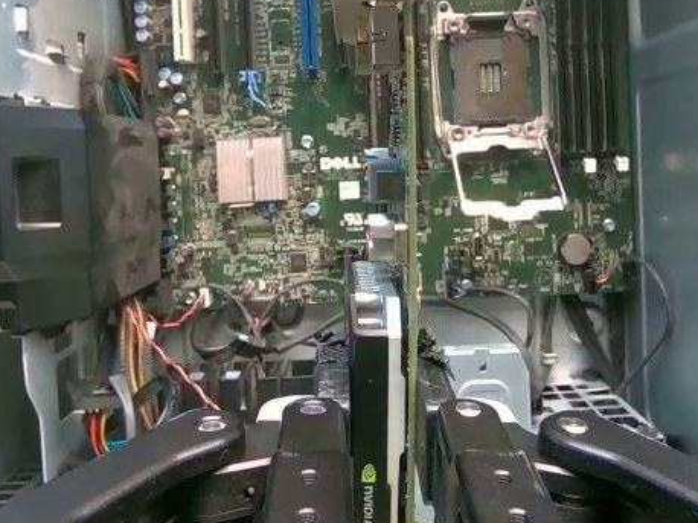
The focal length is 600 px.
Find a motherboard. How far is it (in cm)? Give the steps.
Pixel: (285, 137)
Endpoints: (159, 75), (624, 58)
Span in the image = √((624 - 159)² + (75 - 58)²) = 465 px
Physical span ≈ 30.2 cm
Depth = focal length · physical span / span in the image = 600 · 30.2 / 465 = 39.0 cm
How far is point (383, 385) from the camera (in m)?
0.12
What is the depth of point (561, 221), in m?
0.39
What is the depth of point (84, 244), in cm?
28.0
